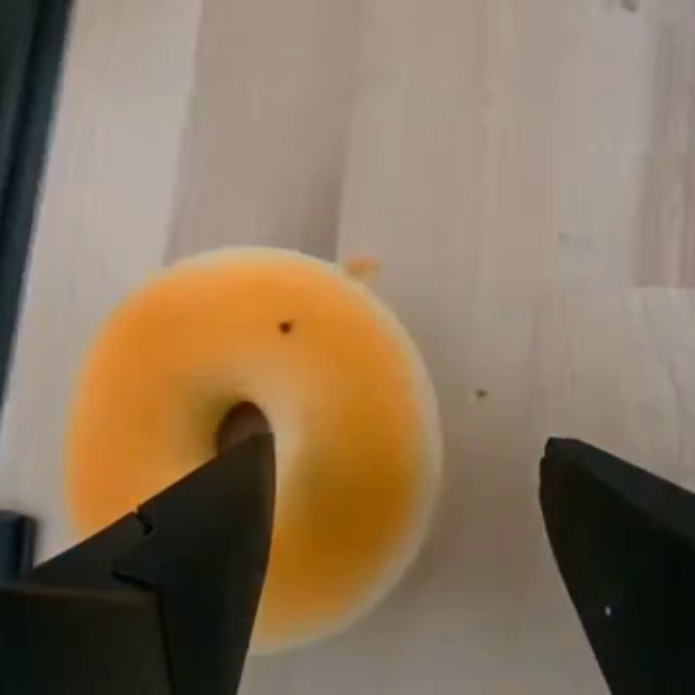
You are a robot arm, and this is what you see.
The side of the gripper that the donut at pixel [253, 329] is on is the left.
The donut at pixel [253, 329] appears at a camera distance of 0.12 metres.
